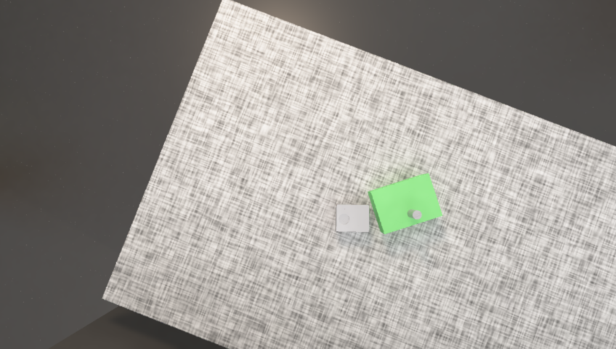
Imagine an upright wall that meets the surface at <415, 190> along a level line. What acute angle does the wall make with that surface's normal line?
0°
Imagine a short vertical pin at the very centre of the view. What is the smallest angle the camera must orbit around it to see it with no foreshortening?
88°
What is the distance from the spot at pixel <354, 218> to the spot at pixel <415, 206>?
15 cm
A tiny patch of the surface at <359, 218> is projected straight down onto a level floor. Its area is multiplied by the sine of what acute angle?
90°
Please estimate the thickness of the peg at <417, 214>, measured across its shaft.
2 cm
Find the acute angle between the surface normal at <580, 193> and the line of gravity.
0°
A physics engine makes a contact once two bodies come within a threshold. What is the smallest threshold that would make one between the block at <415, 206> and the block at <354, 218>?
1 cm
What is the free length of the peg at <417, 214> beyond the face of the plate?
5 cm
